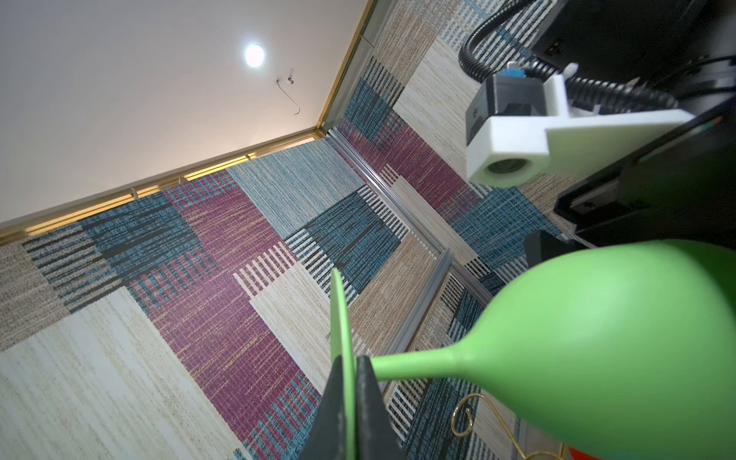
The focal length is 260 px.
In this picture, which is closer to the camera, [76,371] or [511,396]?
[511,396]

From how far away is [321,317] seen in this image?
1.870ft

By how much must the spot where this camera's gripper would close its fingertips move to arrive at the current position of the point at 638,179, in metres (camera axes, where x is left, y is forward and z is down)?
(-0.136, 0.029, -0.070)

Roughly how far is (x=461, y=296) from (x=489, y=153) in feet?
2.706

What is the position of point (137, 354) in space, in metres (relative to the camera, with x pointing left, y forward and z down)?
(0.330, 0.388, 0.185)

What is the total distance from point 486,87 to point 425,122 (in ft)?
2.206

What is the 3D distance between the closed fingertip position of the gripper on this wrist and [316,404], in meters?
0.473

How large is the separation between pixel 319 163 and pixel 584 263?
31.10 inches

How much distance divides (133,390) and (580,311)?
20.52 inches

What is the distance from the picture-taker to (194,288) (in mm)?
471

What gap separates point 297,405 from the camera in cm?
46.2

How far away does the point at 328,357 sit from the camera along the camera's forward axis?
1.747ft

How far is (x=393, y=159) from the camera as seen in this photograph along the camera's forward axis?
0.864 m

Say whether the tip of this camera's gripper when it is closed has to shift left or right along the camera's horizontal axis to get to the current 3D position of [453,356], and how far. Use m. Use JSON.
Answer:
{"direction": "right", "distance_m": 0.038}

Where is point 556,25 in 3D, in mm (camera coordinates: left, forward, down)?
(-122, 157, -113)

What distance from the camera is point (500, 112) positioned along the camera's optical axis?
12.5 cm

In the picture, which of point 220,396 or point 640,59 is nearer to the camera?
point 640,59

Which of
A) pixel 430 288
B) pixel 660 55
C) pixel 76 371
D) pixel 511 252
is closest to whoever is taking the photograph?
pixel 660 55

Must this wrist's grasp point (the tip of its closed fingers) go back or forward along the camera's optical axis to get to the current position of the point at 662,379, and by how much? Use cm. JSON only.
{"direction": "back", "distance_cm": 1.8}

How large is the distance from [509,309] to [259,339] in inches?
19.01

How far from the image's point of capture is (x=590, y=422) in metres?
0.083

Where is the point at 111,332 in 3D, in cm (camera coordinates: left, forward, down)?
(36.7, 38.6, 15.3)

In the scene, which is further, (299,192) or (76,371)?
(299,192)

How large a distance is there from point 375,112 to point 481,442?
876 millimetres

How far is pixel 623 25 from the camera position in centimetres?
14.5

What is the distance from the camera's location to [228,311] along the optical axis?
0.480 metres

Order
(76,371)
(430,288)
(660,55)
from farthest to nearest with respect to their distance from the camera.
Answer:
(430,288) → (76,371) → (660,55)
